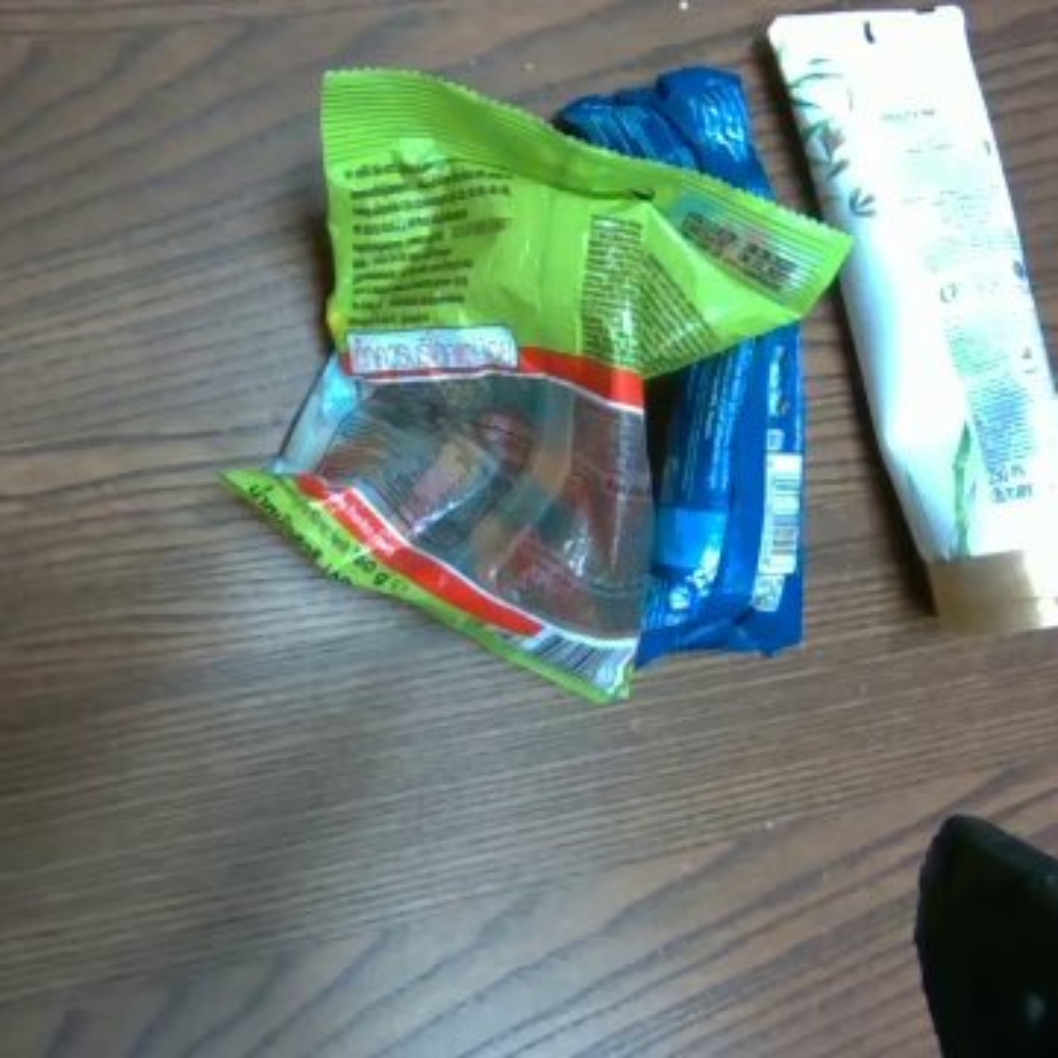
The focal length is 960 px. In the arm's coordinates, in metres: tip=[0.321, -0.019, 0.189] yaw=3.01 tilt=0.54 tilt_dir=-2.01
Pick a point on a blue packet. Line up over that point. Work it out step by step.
Blue packet: pixel (730, 501)
Spot straight below the gripper: (283, 675)
Error right in the image ≈ 0.127 m
Error up in the image ≈ 0.052 m
Image right, in the arm's axes = (cos(yaw), sin(yaw)) = (cos(3.01), sin(3.01)) = (-0.991, 0.131)
Image up, in the arm's axes = (-sin(yaw), cos(yaw)) = (-0.131, -0.991)
Move = error right × image right + error up × image up = 0.127 × (-0.991, 0.131) + 0.052 × (-0.131, -0.991) = (-0.133, -0.035) m
New position = tip + move = (0.321, -0.019) + (-0.133, -0.035) = (0.188, -0.054) m
Length of the move = √((-0.133)² + (-0.035)²) = 0.138 m
Lined up already (within 0.02 m)? 0.138 ≥ 0.02, so no
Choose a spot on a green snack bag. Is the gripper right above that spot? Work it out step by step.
Green snack bag: pixel (553, 265)
Spot straight below the gripper: (283, 675)
Error right in the image ≈ 0.064 m
Error up in the image ≈ 0.110 m
Image right, in the arm's axes = (cos(yaw), sin(yaw)) = (cos(3.01), sin(3.01)) = (-0.991, 0.131)
Image up, in the arm's axes = (-sin(yaw), cos(yaw)) = (-0.131, -0.991)
Move = error right × image right + error up × image up = 0.064 × (-0.991, 0.131) + 0.110 × (-0.131, -0.991) = (-0.078, -0.101) m
New position = tip + move = (0.321, -0.019) + (-0.078, -0.101) = (0.243, -0.120) m
Length of the move = √((-0.078)² + (-0.101)²) = 0.128 m
Lined up (within 0.02 m)? 0.128 ≥ 0.02, so no
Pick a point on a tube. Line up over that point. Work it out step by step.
Tube: pixel (977, 445)
Spot straight below the gripper: (283, 675)
Error right in the image ≈ 0.212 m
Error up in the image ≈ 0.072 m
Image right, in the arm's axes = (cos(yaw), sin(yaw)) = (cos(3.01), sin(3.01)) = (-0.991, 0.131)
Image up, in the arm's axes = (-sin(yaw), cos(yaw)) = (-0.131, -0.991)
Move = error right × image right + error up × image up = 0.212 × (-0.991, 0.131) + 0.072 × (-0.131, -0.991) = (-0.220, -0.044) m
New position = tip + move = (0.321, -0.019) + (-0.220, -0.044) = (0.101, -0.063) m
Length of the move = √((-0.220)² + (-0.044)²) = 0.224 m
Lined up already (within 0.02 m)? 0.224 ≥ 0.02, so no
